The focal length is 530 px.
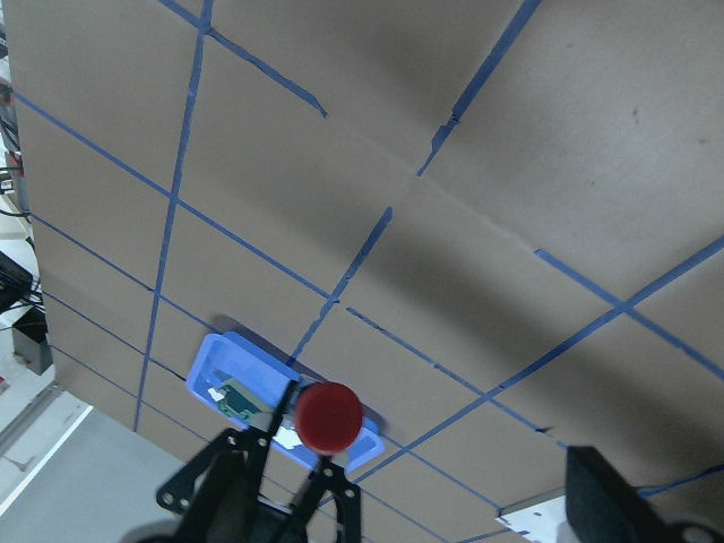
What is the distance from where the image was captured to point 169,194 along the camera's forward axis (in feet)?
2.18

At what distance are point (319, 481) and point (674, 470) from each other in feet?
1.64

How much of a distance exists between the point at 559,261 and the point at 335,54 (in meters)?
0.28

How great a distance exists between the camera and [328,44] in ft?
1.48

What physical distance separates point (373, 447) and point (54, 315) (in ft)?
2.34

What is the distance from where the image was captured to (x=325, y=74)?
468mm

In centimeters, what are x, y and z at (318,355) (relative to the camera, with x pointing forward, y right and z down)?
(77.8, -6.8, 12.4)

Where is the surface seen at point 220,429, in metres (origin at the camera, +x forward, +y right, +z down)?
(1.122, -0.308, 0.336)

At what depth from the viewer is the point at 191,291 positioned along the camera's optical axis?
80.0cm

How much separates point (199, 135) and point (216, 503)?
0.52m

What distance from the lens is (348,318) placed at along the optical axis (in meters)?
0.69

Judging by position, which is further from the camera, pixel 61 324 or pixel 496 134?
pixel 61 324

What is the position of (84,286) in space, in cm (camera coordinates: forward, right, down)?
(93.1, -49.6, 2.7)

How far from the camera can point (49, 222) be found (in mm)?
831

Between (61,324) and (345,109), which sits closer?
(345,109)

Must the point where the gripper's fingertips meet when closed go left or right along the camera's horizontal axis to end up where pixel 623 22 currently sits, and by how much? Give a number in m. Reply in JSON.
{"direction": "right", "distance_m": 0.164}

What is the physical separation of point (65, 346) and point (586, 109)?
1.17 metres

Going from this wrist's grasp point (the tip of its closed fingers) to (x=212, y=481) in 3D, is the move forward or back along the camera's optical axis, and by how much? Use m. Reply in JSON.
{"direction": "back", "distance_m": 0.033}

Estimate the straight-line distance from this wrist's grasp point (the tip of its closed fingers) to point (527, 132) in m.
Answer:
0.34

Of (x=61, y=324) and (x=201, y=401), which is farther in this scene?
(x=61, y=324)

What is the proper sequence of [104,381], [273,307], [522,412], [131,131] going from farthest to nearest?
[104,381], [273,307], [522,412], [131,131]

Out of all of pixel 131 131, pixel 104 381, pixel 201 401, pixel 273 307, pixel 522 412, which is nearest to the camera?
pixel 131 131

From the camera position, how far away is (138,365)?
3.515 feet

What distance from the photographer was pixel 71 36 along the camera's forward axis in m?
0.56

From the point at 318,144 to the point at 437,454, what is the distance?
1.776ft

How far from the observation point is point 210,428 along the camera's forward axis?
3.734 feet

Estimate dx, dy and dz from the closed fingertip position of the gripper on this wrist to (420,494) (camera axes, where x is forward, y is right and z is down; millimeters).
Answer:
(795, 90, 348)
